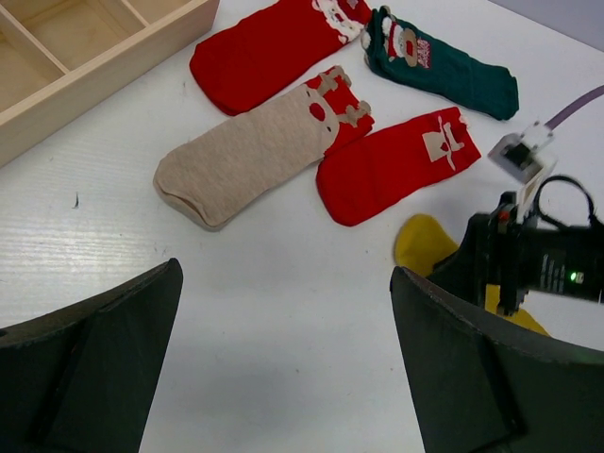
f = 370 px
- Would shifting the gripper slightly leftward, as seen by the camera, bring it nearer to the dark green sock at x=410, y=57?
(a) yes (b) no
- (b)
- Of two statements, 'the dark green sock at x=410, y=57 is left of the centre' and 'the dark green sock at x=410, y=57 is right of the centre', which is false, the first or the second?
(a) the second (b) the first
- (b)
